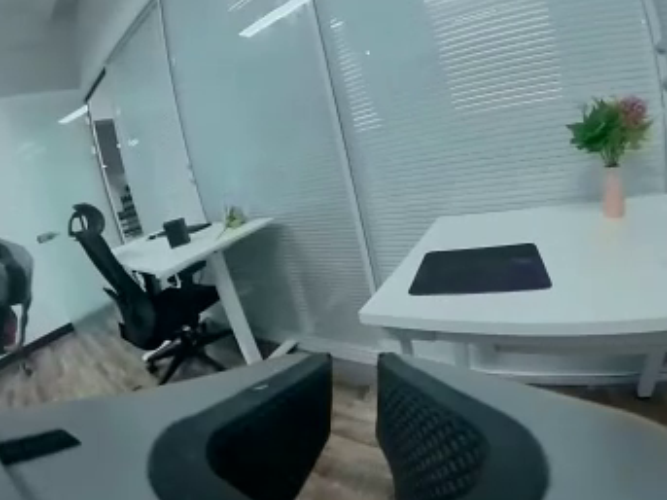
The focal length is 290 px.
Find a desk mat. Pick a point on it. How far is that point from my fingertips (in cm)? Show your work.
Where the fingertips would meet: at (342, 347), depth ≈ 10.7 cm
Desk mat: at (481, 271), depth ≈ 57.5 cm
Ahead = object depth - fingertip depth = 57.5 - 10.7 = 46.8 cm
Right of the fingertips ≈ 25.7 cm
Down from the fingertips ≈ 7.6 cm
Distance = sqrt(ahead^2 + right^2 + down^2) = sqrt(46.8^2 + 25.7^2 + 7.6^2) = 53.9 cm
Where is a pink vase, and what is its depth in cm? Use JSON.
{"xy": [613, 195], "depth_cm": 62.7}
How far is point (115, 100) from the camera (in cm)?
211.2
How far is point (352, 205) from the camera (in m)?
1.208
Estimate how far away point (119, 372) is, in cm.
159.4
